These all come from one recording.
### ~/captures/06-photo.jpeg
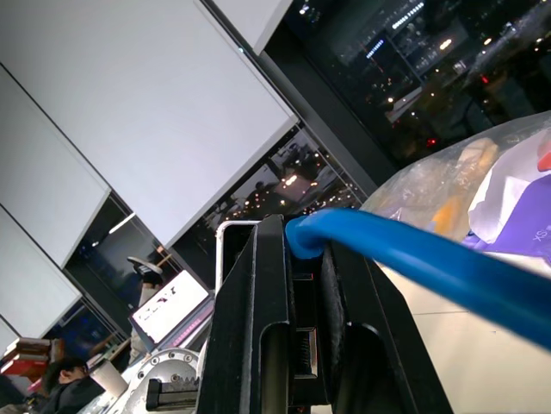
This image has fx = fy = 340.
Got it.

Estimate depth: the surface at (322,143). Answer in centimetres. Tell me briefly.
Roughly 113.5 cm.
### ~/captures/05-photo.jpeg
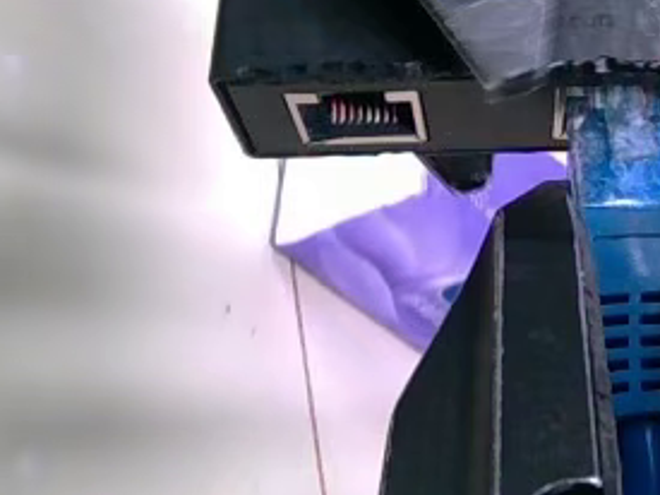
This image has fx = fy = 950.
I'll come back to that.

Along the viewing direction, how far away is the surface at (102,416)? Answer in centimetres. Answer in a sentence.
It's 24.6 cm away.
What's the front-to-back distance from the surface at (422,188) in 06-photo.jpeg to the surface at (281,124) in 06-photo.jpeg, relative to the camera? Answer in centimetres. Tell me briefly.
Looks like 60.0 cm.
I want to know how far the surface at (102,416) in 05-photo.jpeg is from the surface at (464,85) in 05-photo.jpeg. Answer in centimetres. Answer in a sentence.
They're about 17.8 cm apart.
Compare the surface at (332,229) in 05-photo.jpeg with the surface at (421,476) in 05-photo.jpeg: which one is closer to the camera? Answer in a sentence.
It looks like the surface at (421,476) in 05-photo.jpeg is nearer.
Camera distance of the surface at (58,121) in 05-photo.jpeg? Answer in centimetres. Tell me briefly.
Depth: 27.0 cm.
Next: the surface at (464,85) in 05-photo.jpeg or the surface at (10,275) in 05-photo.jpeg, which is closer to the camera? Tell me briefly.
The surface at (464,85) in 05-photo.jpeg, it seems.
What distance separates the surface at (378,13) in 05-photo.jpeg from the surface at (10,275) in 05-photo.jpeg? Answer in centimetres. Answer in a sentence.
My estimate is 16.8 cm.
